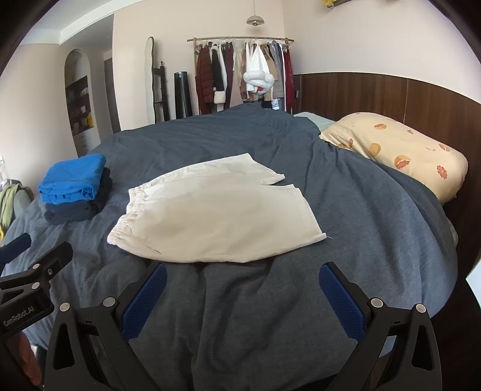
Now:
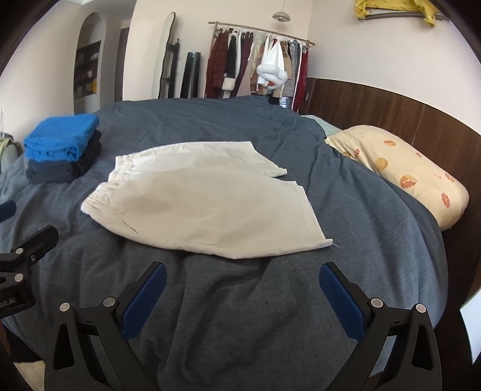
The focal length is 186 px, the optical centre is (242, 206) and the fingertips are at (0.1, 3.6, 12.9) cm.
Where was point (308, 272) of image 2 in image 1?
[305, 265]
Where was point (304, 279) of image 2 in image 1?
[301, 271]
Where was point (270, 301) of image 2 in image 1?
[274, 293]
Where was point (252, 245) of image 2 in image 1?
[257, 249]
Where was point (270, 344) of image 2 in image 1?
[278, 329]
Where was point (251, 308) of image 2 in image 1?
[259, 300]
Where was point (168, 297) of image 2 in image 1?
[192, 301]
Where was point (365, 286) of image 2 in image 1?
[358, 270]
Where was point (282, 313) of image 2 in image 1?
[285, 301]
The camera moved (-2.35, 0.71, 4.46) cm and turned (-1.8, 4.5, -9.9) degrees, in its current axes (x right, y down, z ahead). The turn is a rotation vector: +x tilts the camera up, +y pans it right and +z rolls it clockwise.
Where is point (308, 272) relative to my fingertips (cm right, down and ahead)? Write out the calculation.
In image 1: (305, 265)
Lens distortion: small
With the camera's turn undone = (305, 265) rotated by (1.8, -4.5, 9.9) degrees = (278, 266)
Disparity in x = 278 - 308 = -30 px
Pixels from centre = 278 - 242 = 36 px
Depth = (focal length * move right - pixels from centre * move ahead) / disparity = (186 * (-2.35) - 36 * 4.46) / (-30) = (-437.1 - 160.56) / (-30) = -597.66 / (-30) = 19.9 cm
Right of the camera ≈ 7.8 cm
Down from the camera ≈ 7.8 cm
From the fingertips = (right, down, depth) - fingertips = (7.8, 7.8, 19.9) - (0.1, 3.6, 12.9) = (7.7, 4.2, 7.0) cm
Between the fingers? no
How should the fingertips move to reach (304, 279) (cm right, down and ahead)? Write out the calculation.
In image 1: (301, 271)
Lens distortion: small
With the camera's turn undone = (301, 271) rotated by (1.8, -4.5, 9.9) degrees = (274, 271)
Disparity in x = 274 - 304 = -30 px
Pixels from centre = 274 - 242 = 32 px
Depth = (focal length * move right - pixels from centre * move ahead) / disparity = (186 * (-2.35) - 32 * 4.46) / (-30) = (-437.1 - 142.72) / (-30) = -579.82 / (-30) = 19.3 cm
Right of the camera ≈ 7.1 cm
Down from the camera ≈ 8.3 cm
From the fingertips = (right, down, depth) - fingertips = (7.1, 8.3, 19.3) - (0.1, 3.6, 12.9) = (7.0, 4.7, 6.4) cm
Between the fingers? no
